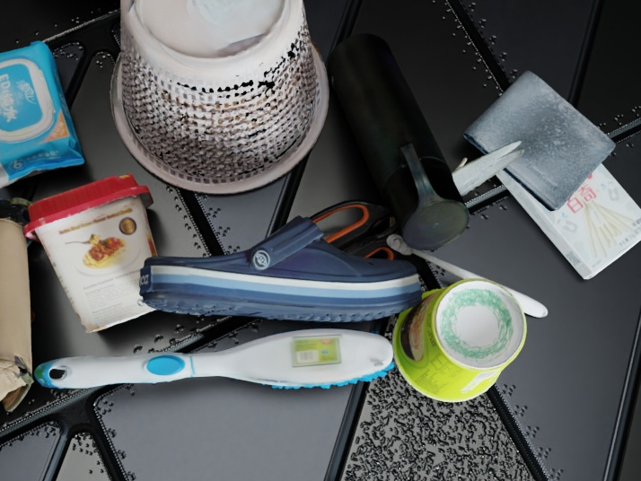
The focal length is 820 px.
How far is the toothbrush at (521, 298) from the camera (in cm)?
79.0
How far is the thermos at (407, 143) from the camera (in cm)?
75.4
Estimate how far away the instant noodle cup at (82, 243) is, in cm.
76.5
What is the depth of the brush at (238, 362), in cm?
74.1
